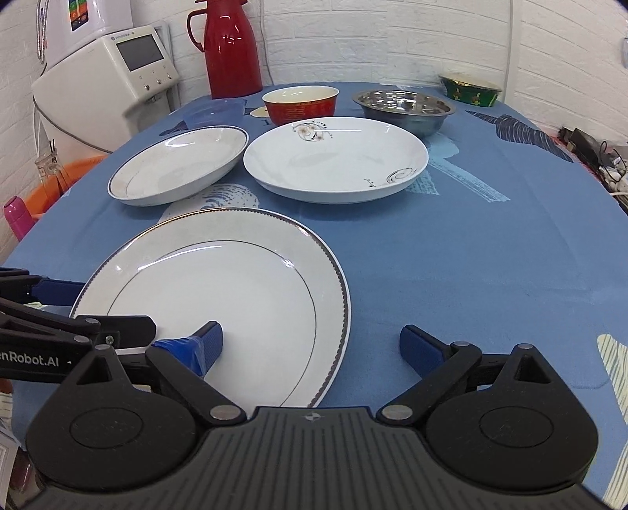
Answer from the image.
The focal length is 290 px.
[request] What's the camera's distance to the spot at (320, 287)?
[reply] 0.161 m
[request] What is the distance between the spot at (211, 63) and the spot at (280, 39), measured point to point?
[reply] 0.194 m
[request] What's the distance between the spot at (130, 202) and the spot at (320, 287)?
[reply] 0.215 m
[request] What depth does the camera see the spot at (493, 190) at?
[reply] 0.262 m
[request] Guess how far the spot at (477, 215) is from the lens.
[reply] 0.232 m
[request] How far is it from the spot at (493, 190) over to the spot at (221, 366)?
[reply] 0.294 m
[request] distance from camera to the spot at (211, 63)?
[reply] 0.586 m
